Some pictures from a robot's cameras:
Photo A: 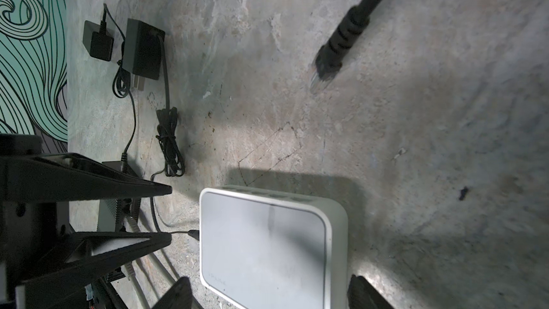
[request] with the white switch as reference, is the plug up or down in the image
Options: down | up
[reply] up
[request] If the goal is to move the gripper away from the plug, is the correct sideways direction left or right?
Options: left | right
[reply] left
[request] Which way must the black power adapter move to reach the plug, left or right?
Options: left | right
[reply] right
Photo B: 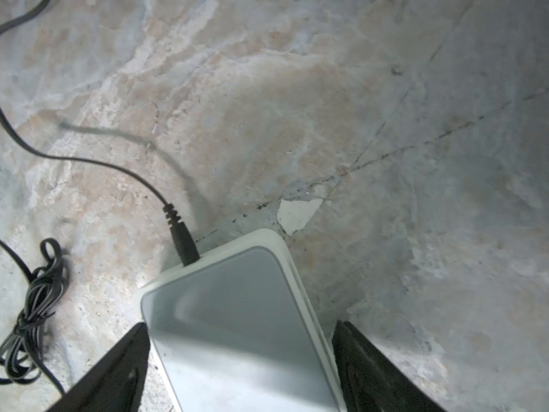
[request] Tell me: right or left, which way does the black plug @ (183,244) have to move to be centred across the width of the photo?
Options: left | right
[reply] right
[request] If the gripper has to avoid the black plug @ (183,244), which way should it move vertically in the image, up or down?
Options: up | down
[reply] down
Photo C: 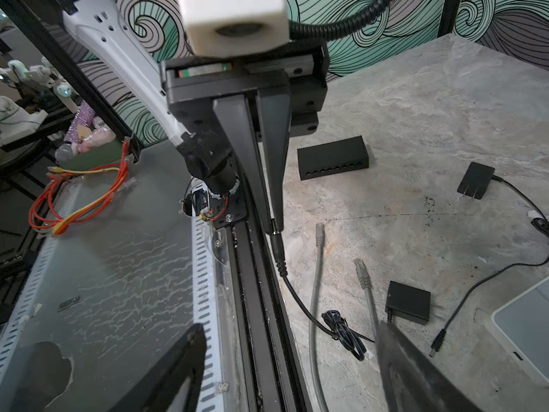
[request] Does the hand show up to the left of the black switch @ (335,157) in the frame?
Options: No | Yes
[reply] Yes
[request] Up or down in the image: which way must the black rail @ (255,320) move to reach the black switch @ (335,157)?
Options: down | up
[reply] up
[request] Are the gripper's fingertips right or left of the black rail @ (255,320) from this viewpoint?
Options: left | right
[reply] right
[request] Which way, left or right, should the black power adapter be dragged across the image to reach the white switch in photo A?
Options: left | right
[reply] right
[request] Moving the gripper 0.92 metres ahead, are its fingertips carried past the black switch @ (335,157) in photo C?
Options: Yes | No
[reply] Yes
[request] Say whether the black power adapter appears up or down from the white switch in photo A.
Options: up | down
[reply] up
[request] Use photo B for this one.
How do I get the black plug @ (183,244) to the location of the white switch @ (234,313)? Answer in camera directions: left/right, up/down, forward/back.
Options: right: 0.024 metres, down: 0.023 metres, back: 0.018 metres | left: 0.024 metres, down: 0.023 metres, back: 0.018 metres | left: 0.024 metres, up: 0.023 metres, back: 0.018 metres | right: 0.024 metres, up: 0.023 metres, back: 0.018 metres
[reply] right: 0.024 metres, down: 0.023 metres, back: 0.018 metres
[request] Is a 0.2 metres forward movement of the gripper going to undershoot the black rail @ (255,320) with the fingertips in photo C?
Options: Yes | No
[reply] No
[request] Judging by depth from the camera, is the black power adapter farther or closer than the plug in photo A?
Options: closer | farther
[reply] farther
